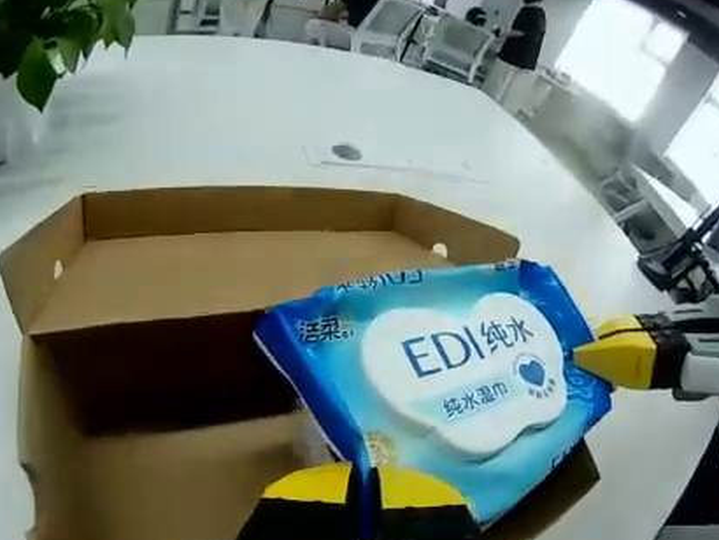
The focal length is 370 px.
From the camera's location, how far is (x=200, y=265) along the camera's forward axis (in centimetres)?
22.5

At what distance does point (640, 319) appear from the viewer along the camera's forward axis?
0.566ft

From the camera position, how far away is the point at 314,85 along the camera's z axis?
64.0 cm

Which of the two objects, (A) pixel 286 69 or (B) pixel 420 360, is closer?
(B) pixel 420 360

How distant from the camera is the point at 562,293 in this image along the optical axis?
193mm

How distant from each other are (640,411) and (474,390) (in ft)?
1.319

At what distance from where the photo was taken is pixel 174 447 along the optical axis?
189 mm

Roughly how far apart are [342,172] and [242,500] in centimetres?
37.6

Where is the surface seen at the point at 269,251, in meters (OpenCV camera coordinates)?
(-0.066, -0.014, 0.266)

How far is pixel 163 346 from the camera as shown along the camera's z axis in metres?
0.164

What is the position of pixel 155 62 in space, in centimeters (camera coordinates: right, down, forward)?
(-39.5, -41.0, 55.4)

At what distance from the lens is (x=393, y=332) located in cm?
14.2

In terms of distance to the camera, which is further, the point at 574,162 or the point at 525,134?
the point at 574,162

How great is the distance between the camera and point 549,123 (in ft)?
12.858

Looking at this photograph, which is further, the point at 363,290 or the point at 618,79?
the point at 618,79

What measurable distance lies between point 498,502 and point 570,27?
571.0cm

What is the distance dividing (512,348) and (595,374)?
2.56 inches

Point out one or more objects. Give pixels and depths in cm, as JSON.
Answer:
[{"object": "white oval label", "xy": [446, 372], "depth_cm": 13.4}, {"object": "open brown cardboard box", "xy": [121, 363], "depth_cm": 15.9}, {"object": "white table", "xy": [209, 118], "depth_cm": 45.4}]
